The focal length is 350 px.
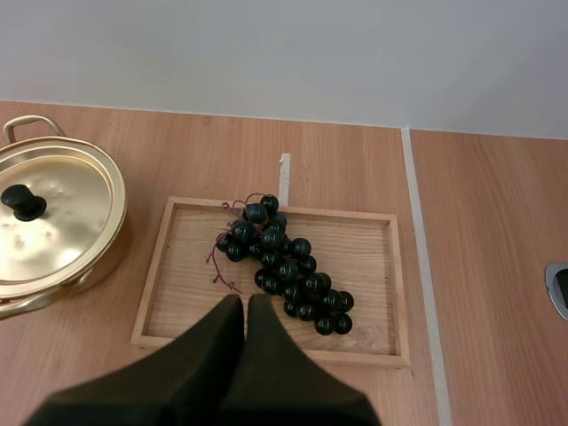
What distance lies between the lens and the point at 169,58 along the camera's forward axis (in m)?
0.40

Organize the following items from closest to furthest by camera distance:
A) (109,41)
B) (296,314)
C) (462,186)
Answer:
(296,314), (109,41), (462,186)

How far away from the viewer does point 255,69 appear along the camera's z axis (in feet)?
1.35

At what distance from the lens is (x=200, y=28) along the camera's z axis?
0.37 m

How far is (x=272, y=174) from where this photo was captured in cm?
44.0

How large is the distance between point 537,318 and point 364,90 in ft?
1.06

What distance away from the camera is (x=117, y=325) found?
34.8 centimetres

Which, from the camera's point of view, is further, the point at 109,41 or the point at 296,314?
the point at 109,41

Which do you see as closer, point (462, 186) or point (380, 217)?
point (380, 217)

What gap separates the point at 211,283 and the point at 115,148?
233 mm

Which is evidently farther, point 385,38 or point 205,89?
point 205,89

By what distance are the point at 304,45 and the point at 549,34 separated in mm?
249

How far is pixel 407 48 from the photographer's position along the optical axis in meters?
0.37

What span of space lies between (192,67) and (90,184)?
0.18m

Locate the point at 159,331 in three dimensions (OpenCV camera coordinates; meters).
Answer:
(-0.126, 0.114, 0.339)

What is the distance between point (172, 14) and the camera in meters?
0.35

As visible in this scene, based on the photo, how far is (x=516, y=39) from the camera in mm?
355

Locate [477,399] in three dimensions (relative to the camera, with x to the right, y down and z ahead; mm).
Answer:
(183, 176, 327)

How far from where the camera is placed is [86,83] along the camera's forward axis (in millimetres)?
445

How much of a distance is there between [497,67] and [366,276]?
0.28m

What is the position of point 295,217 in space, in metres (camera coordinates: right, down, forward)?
(0.011, 0.002, 0.399)

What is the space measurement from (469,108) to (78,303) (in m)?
0.52

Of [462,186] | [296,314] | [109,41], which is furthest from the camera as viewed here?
[462,186]
